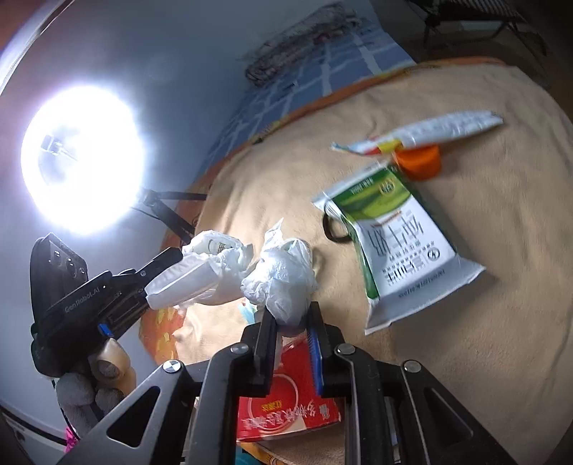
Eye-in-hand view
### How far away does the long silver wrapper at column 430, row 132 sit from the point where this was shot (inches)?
6.0 inches

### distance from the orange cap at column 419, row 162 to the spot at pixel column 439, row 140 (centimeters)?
3.4 centimeters

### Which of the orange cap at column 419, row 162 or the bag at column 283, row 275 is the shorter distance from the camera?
the bag

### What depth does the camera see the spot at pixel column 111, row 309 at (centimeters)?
16.4 centimeters

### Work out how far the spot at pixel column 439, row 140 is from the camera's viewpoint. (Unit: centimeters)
15.0 centimeters

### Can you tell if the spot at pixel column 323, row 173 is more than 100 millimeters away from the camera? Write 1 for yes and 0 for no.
1

